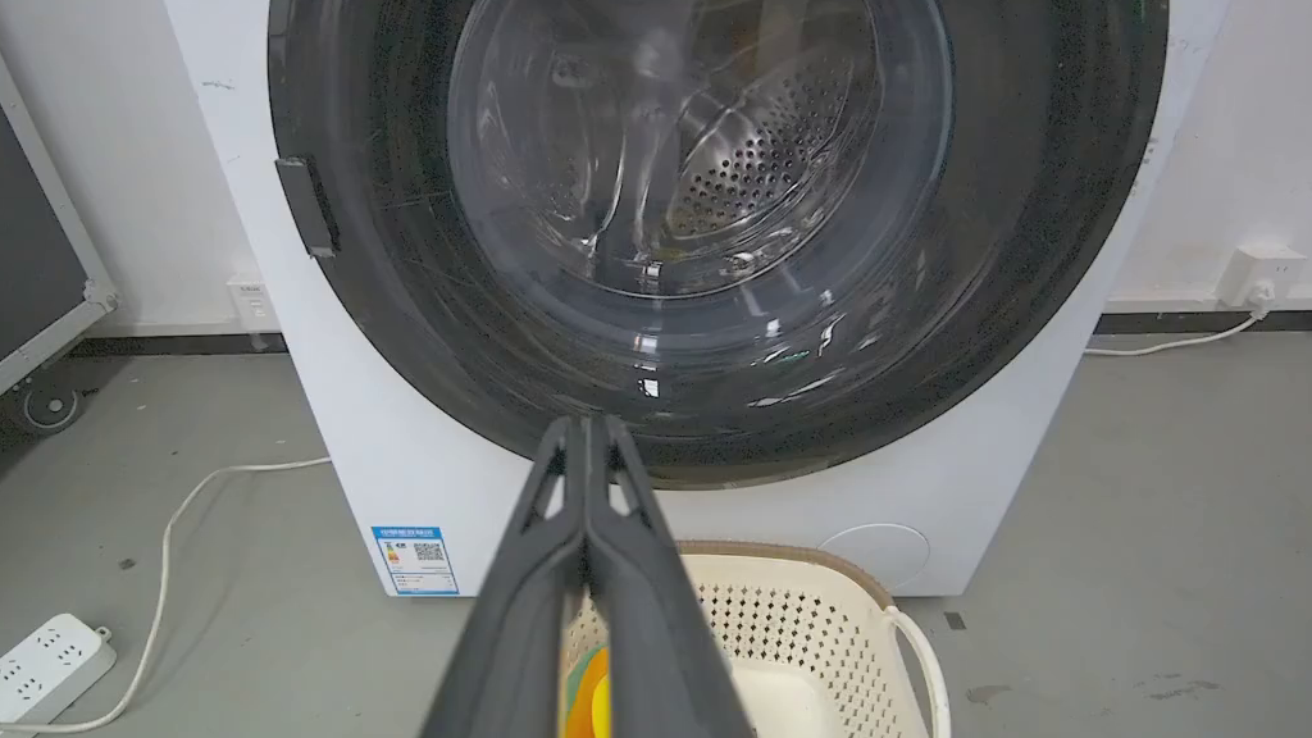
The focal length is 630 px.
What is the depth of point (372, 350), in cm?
48.1
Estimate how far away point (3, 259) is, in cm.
88.3
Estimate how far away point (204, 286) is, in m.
1.090
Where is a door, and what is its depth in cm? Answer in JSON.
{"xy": [405, 299], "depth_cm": 42.3}
